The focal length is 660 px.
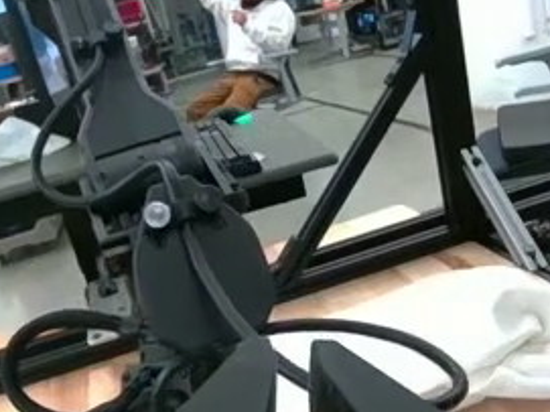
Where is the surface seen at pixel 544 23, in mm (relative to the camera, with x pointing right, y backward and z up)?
(1488, -3818, 1006)

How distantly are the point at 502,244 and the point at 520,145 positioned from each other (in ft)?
5.33

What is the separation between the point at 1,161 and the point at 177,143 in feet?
2.86

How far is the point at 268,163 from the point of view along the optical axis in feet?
3.40

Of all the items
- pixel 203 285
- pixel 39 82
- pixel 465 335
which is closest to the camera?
pixel 203 285

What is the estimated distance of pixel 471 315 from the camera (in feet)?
1.77

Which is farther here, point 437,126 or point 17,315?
point 17,315

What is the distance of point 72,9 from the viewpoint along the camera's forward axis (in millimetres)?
427

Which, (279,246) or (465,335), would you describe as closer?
(465,335)

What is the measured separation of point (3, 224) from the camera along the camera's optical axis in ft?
3.10

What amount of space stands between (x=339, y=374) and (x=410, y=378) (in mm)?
439

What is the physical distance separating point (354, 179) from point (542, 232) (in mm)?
252

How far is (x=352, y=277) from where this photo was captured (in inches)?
28.96

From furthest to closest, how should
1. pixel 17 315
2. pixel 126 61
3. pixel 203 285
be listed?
pixel 17 315 > pixel 126 61 > pixel 203 285

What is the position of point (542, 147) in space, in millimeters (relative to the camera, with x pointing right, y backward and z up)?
(843, -2154, 182)

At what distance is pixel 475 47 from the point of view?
3.90m

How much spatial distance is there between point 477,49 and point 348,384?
160.91 inches

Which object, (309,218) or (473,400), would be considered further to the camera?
(309,218)

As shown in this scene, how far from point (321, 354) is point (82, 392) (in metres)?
0.59

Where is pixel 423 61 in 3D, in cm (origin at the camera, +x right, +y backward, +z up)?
(15.6, -72.2, 15.2)

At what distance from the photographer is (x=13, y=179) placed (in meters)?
0.99

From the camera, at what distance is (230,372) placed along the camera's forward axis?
0.291 ft

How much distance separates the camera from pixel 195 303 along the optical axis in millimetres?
287
